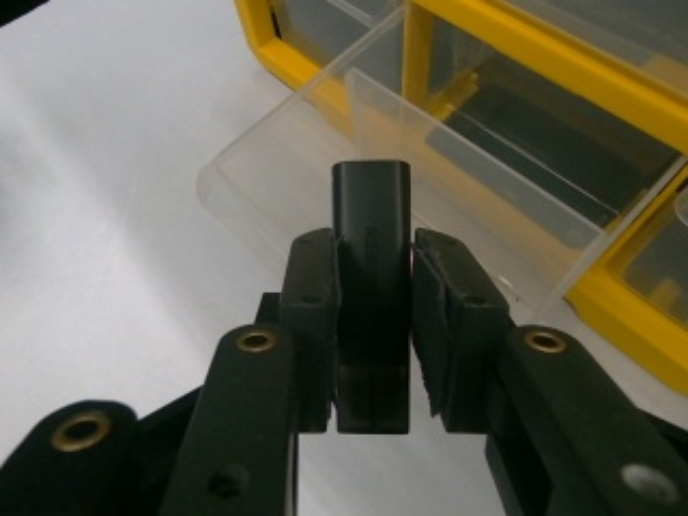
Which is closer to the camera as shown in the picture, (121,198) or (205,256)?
(205,256)

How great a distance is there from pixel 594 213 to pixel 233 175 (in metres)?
0.17

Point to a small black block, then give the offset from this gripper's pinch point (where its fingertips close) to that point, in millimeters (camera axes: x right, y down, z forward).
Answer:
[373, 231], offset (-1, -12, -21)

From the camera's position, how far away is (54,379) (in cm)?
24.0

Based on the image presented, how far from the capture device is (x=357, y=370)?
0.09 m

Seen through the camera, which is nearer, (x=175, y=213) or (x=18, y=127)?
(x=175, y=213)

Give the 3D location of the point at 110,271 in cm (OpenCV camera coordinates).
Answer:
(-13.4, 0.8, 26.7)

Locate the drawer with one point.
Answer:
[312, 170]

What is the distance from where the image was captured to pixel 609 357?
223mm

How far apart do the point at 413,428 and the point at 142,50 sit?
0.33 meters

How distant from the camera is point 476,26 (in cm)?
16.8

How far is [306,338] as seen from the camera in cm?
7.3

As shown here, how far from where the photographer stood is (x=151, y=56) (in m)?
0.35

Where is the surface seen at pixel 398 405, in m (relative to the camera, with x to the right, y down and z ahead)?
(0.011, 0.029, 0.092)

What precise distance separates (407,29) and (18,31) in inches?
13.87

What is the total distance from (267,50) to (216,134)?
2.54 inches

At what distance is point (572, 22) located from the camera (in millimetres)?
147

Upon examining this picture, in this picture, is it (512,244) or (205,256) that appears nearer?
(512,244)

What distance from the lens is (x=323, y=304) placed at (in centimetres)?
7.1
